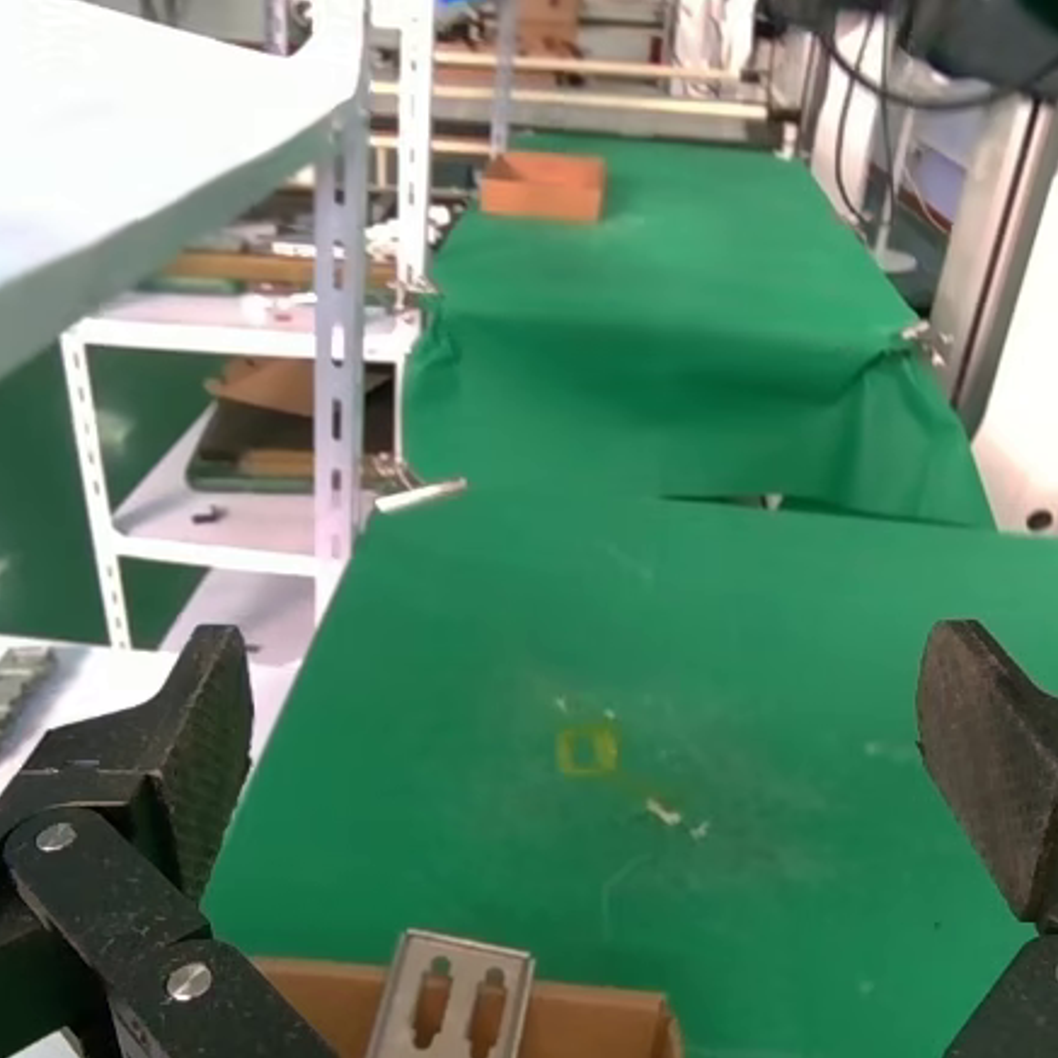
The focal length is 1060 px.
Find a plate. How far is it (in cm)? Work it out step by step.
Position in the image: (451, 1010)
Edges: (379, 1014), (522, 1043)
Size in the image = √((522 − 379)² + (1043 − 1014)²) = 146 px
Physical size ≈ 4.9 cm
Distance = focal length × physical size ÷ size in the image = 1060 × 4.9 ÷ 146 = 35.6 cm
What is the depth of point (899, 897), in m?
0.48
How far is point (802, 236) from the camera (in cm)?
162.2
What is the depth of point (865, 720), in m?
0.59
